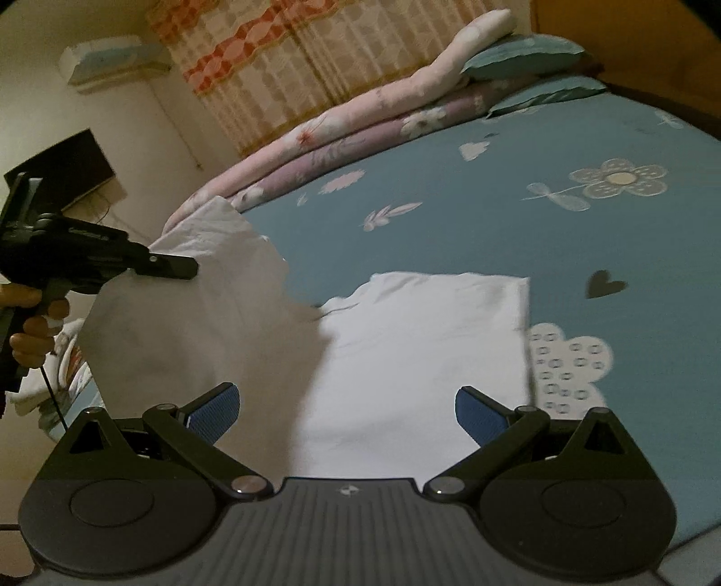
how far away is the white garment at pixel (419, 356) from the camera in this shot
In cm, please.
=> Approximately 29 centimetres.
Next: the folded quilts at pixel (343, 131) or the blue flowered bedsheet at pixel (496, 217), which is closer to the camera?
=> The blue flowered bedsheet.
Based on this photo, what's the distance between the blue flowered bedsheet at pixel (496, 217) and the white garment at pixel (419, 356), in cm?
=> Approximately 25 centimetres.
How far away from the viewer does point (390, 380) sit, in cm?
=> Approximately 29 centimetres.
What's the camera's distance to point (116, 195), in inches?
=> Approximately 75 inches.
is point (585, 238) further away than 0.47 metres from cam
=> No.
